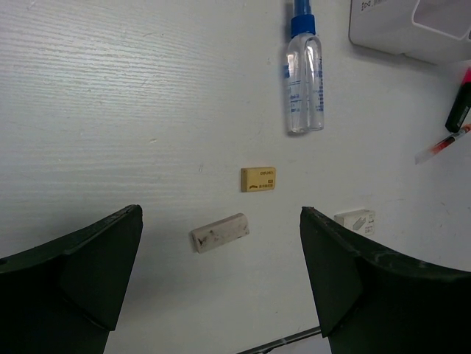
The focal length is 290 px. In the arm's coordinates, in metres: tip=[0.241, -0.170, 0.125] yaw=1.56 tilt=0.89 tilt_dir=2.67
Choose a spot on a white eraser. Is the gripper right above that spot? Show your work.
White eraser: at (216, 234)
Spot straight below the gripper: (160, 186)
Error right in the picture ≈ 0.048 m
Error up in the picture ≈ -0.045 m
Picture right, in the arm's axes = (cos(yaw), sin(yaw)) = (cos(1.56), sin(1.56)) = (0.011, 1.000)
Picture up, in the arm's axes = (-sin(yaw), cos(yaw)) = (-1.000, 0.011)
Move = error right × picture right + error up × picture up = 0.048 × (0.011, 1.000) + (-0.045) × (-1.000, 0.011) = (0.046, 0.048) m
Target = tip + move = (0.241, -0.170) + (0.046, 0.048) = (0.287, -0.122) m
Length of the move = √(0.046² + 0.048²) = 0.066 m
Lined up (within 0.02 m)? 0.066 ≥ 0.02, so no
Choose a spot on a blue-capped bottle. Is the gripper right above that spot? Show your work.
Blue-capped bottle: at (303, 69)
Spot straight below the gripper: (160, 186)
Error right in the picture ≈ 0.131 m
Error up in the picture ≈ 0.107 m
Picture right, in the arm's axes = (cos(yaw), sin(yaw)) = (cos(1.56), sin(1.56)) = (0.011, 1.000)
Picture up, in the arm's axes = (-sin(yaw), cos(yaw)) = (-1.000, 0.011)
Move = error right × picture right + error up × picture up = 0.131 × (0.011, 1.000) + 0.107 × (-1.000, 0.011) = (-0.106, 0.132) m
Target = tip + move = (0.241, -0.170) + (-0.106, 0.132) = (0.135, -0.038) m
Length of the move = √((-0.106)² + 0.132²) = 0.169 m
Lined up (within 0.02 m)? 0.169 ≥ 0.02, so no
